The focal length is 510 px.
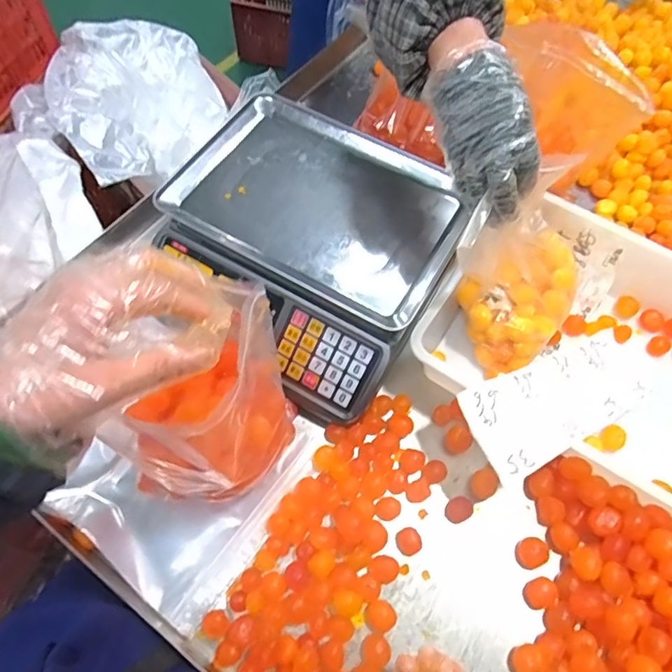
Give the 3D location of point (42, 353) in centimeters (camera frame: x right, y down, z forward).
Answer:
(-15.2, 0.9, 26.5)

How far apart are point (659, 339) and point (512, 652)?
17.11 inches

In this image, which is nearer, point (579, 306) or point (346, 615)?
point (346, 615)

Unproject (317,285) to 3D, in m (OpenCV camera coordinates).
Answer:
(-0.021, -0.058, 0.582)

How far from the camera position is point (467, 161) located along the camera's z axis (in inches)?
18.67

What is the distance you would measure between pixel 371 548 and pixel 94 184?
778 mm

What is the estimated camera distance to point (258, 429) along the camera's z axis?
48.3 cm

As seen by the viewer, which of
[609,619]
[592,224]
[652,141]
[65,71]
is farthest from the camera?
[65,71]

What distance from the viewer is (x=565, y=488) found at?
583mm

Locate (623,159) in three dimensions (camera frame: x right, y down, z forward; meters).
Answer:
(0.446, -0.273, 0.792)

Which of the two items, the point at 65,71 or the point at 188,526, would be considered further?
the point at 65,71

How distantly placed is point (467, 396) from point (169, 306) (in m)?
0.347

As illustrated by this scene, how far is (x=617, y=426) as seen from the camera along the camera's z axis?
619 mm

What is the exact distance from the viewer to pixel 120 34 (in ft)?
3.447

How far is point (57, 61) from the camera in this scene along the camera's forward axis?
982 mm

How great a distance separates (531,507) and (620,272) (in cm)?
39.6

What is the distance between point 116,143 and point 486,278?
2.427 feet

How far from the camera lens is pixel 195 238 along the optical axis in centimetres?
62.4

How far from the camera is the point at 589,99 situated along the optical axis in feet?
2.700

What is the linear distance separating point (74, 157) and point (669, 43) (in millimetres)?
1019

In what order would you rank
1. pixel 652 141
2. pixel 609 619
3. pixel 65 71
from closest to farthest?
pixel 609 619
pixel 652 141
pixel 65 71

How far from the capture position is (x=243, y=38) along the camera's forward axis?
1948mm

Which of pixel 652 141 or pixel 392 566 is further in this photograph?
pixel 652 141
